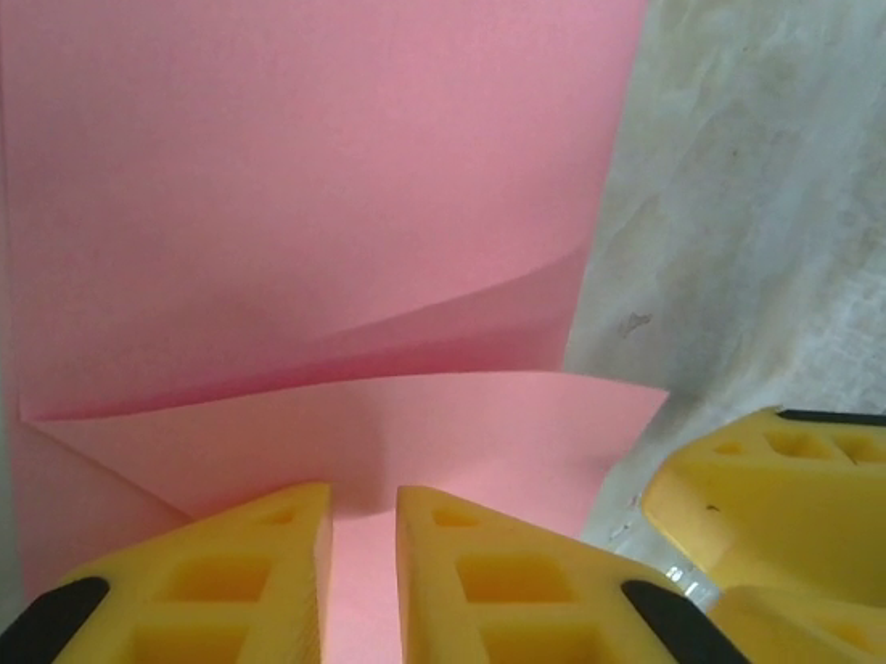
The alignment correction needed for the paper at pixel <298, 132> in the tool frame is 8 millimeters left and 55 millimeters up.
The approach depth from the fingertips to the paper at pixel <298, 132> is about 7 millimeters.
